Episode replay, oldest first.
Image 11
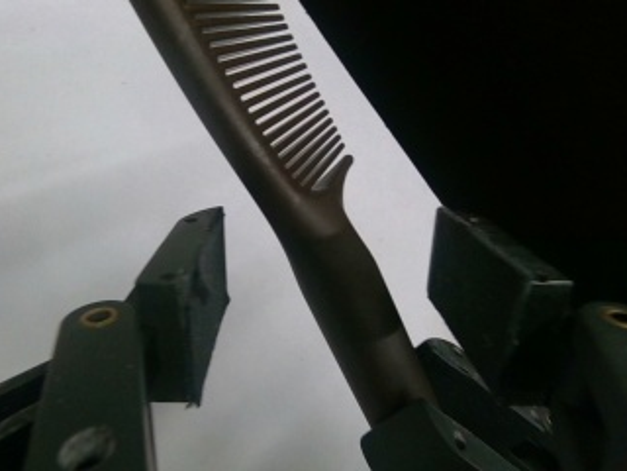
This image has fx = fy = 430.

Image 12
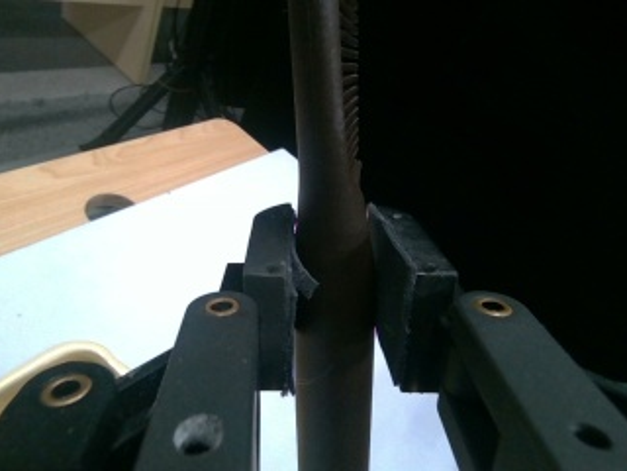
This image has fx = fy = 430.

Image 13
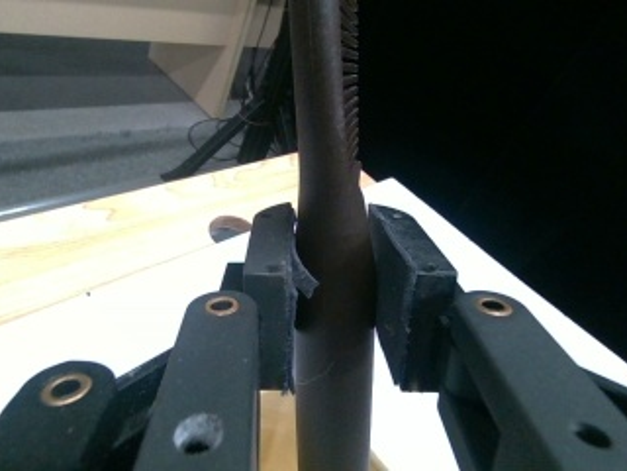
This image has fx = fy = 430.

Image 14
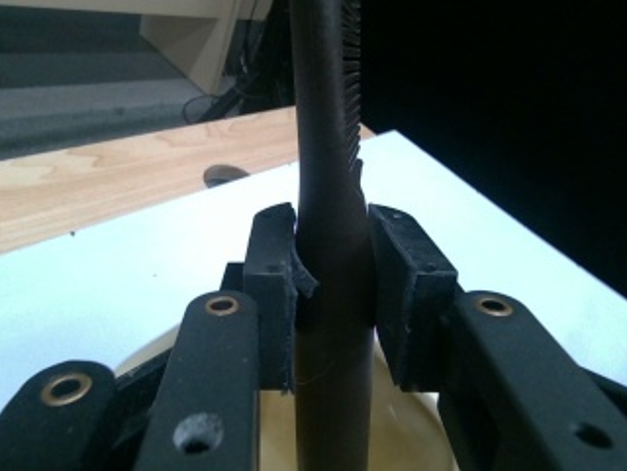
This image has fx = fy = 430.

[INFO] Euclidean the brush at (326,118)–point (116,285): 19 centimetres
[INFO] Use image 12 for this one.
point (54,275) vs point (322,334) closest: point (322,334)
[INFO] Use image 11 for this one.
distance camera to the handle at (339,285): 9 centimetres
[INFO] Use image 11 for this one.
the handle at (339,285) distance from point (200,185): 16 centimetres
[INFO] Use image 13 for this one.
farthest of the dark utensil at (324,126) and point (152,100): point (152,100)
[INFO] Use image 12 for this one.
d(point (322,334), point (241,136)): 53 centimetres
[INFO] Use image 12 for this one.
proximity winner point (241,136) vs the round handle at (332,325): the round handle at (332,325)
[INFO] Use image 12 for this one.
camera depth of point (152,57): 179 centimetres
